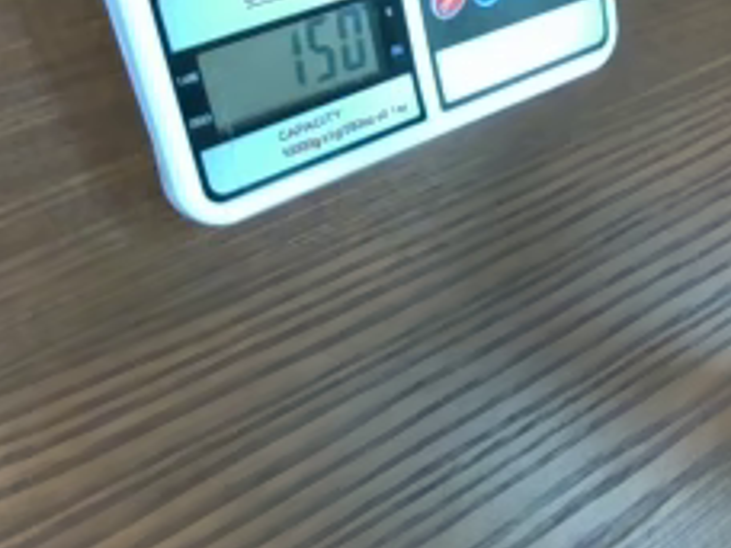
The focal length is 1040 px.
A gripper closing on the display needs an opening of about 2.0cm.
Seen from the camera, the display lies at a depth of 25.9cm.
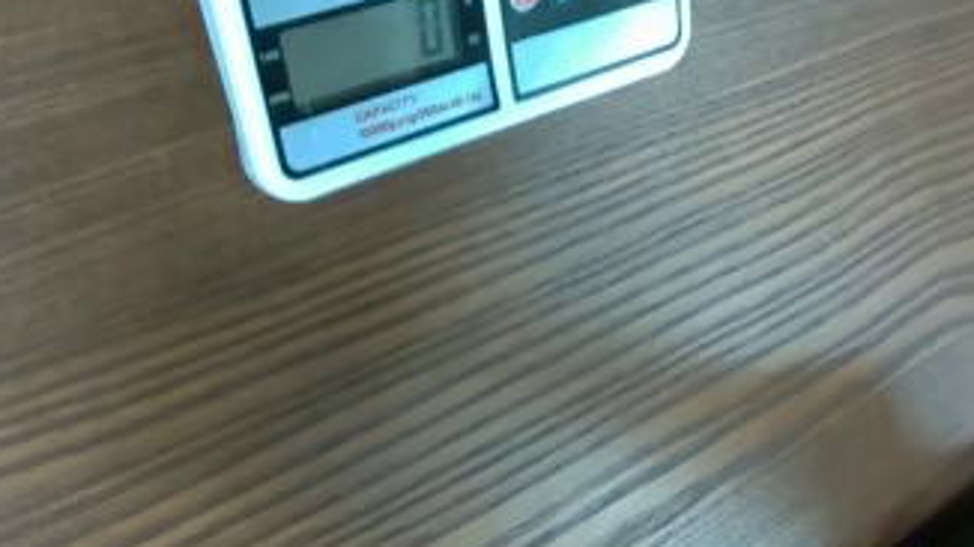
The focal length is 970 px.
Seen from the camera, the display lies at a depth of 24.7cm.
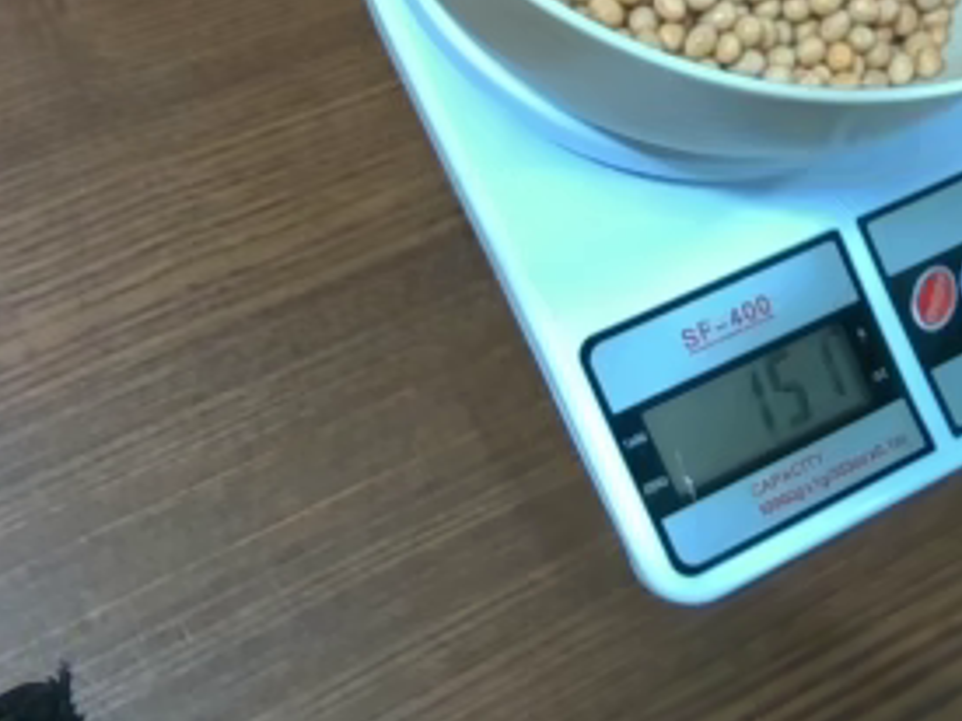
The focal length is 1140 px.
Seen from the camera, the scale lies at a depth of 25.4cm.
